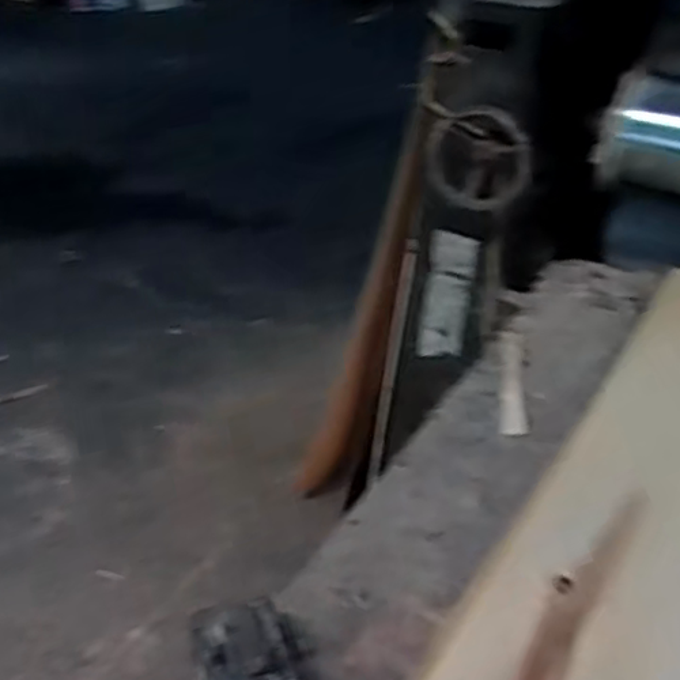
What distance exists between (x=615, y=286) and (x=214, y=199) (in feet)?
5.011

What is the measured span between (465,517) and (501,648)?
9.58 inches

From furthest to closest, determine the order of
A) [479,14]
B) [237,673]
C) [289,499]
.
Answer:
[289,499], [479,14], [237,673]

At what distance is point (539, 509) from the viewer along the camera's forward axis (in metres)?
0.816

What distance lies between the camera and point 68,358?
95.44 inches

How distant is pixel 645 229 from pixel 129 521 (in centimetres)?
124.1

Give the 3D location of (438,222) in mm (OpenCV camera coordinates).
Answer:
(161, -193, 1315)

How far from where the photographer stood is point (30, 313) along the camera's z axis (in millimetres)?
2446

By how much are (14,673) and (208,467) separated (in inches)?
25.35

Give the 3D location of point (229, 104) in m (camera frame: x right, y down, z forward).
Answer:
(-0.355, -0.756, 2.547)

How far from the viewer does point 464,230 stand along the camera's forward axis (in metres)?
1.294

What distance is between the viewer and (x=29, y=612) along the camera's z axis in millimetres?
1601

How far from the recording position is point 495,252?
130.6cm

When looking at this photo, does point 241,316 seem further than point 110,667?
Yes

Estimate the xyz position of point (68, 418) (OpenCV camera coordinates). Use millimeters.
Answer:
(-717, 206, 2088)

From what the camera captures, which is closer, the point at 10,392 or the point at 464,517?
the point at 464,517

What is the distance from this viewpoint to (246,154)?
2.480 m

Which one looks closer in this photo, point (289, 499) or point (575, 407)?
point (575, 407)

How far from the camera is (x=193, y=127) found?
2.593 metres

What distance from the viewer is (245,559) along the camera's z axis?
169.2cm

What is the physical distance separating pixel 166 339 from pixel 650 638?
194.4cm

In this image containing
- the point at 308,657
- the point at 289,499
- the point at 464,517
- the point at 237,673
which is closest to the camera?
the point at 237,673

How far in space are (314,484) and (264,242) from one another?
0.910 m
